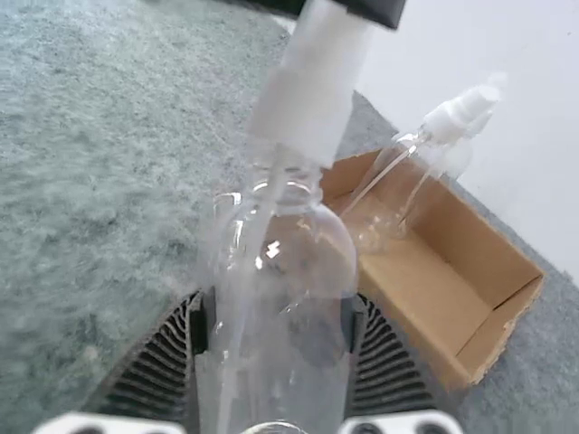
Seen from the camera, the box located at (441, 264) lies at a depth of 35 cm.
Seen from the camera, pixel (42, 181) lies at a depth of 24 cm.
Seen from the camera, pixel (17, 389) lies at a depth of 17 cm.
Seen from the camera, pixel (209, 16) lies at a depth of 51 cm.
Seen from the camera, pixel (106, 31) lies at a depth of 38 cm.
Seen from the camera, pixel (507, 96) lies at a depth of 43 cm.
